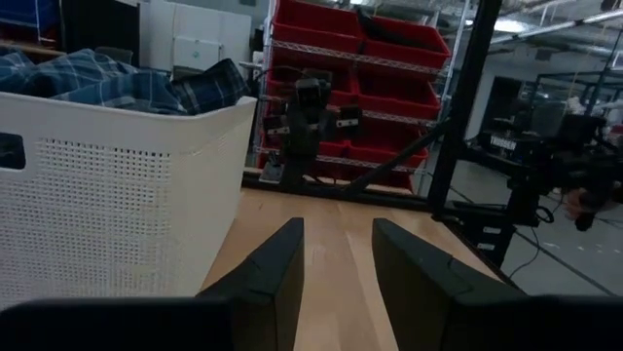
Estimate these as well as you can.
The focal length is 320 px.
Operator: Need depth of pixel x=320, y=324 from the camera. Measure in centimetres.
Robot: 35.6
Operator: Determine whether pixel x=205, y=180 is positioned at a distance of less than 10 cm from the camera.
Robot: no
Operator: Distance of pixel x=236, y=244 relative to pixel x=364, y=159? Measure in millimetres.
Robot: 1815
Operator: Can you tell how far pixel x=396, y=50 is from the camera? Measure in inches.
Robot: 77.2
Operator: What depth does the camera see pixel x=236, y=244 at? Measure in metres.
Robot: 0.499
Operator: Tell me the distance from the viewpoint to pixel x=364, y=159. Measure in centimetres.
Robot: 223.2
